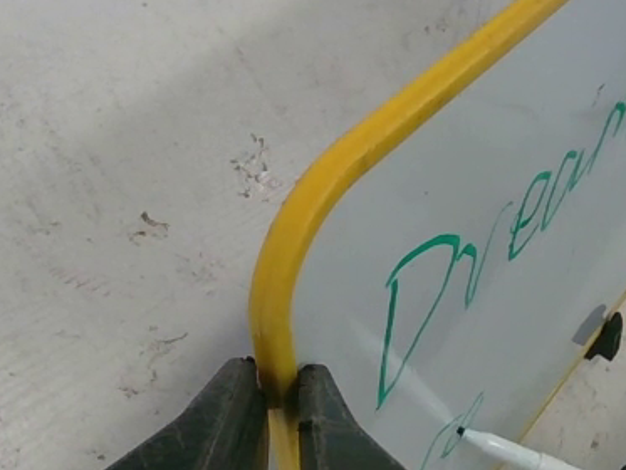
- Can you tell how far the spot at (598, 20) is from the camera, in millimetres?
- 188 mm or so.
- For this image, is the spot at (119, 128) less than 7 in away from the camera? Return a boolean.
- False
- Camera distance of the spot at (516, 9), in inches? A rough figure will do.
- About 6 in from the camera.
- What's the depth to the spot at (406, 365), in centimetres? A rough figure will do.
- It's 19 cm away.
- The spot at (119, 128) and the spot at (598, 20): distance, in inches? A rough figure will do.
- Close to 10 in.
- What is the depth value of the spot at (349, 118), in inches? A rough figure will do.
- Somewhere near 17 in.
